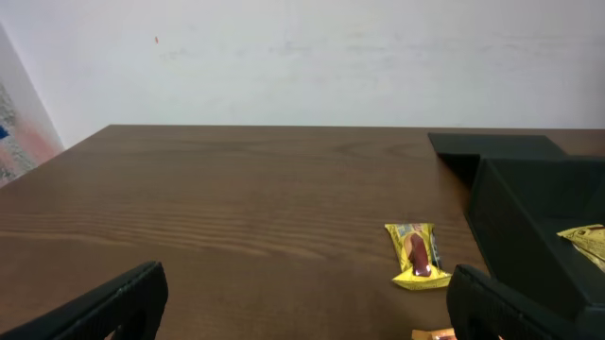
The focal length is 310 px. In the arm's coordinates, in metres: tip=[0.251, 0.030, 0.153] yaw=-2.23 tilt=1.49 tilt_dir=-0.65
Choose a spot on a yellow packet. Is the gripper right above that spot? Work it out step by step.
Yellow packet: pixel (417, 255)
Spot straight below the gripper: below the picture
Gap right in the picture ~ 0.097 m
Gap up in the picture ~ 0.139 m
Picture right, in the arm's axes = (cos(yaw), sin(yaw)) = (cos(-2.23), sin(-2.23)) = (-0.612, -0.790)
Picture up, in the arm's axes = (-sin(yaw), cos(yaw)) = (0.790, -0.612)
Move = gap right * picture right + gap up * picture up = 0.097 * (-0.612, -0.790) + 0.139 * (0.790, -0.612) = (0.050, -0.162) m
Target = tip + move = (0.251, 0.030) + (0.050, -0.162) = (0.301, -0.132) m
Distance to move = sqrt(0.050**2 + (-0.162)**2) = 0.170 m
Lined up (within 0.02 m)? 0.170 >= 0.02, so no
